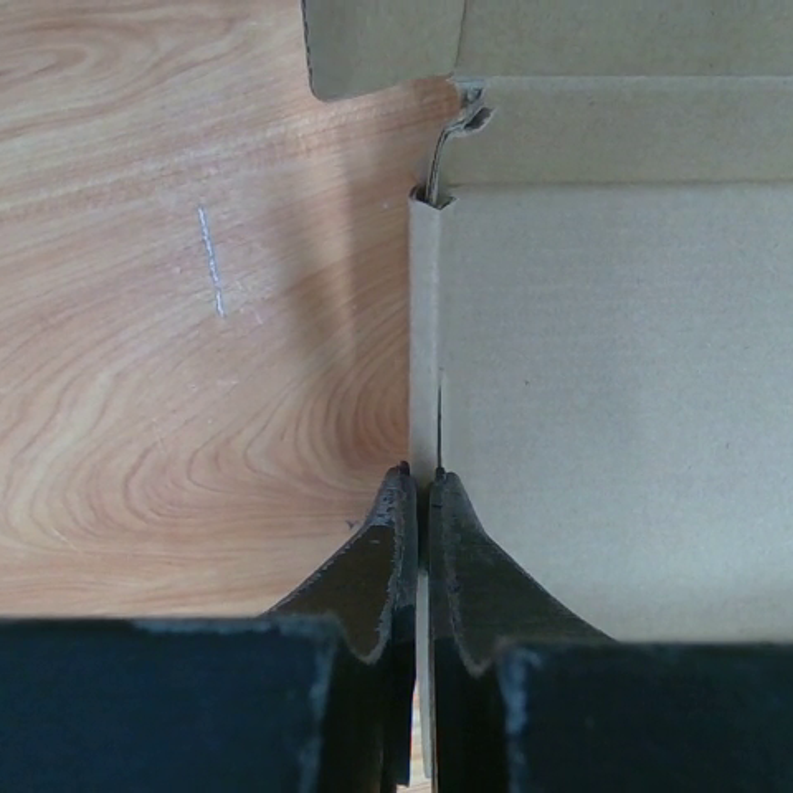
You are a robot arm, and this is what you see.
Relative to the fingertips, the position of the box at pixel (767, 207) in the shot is higher.
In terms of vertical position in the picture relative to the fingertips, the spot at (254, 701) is further down.
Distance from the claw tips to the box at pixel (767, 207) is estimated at 10 cm.
